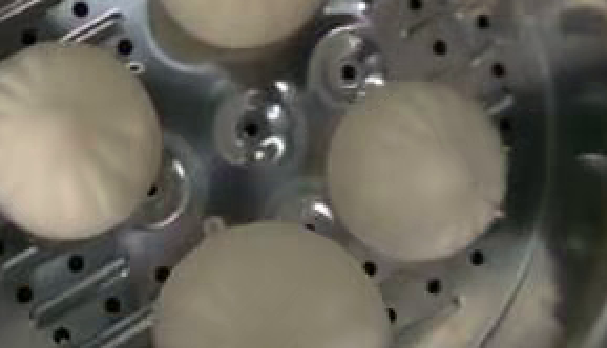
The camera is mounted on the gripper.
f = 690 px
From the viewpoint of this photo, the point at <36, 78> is 24.2 cm away.
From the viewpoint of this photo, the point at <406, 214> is 27.3 cm away.
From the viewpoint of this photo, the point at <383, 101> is 28.5 cm away.
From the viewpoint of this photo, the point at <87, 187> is 24.2 cm away.
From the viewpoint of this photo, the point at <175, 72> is 29.9 cm away.
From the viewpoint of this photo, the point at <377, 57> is 31.4 cm away.
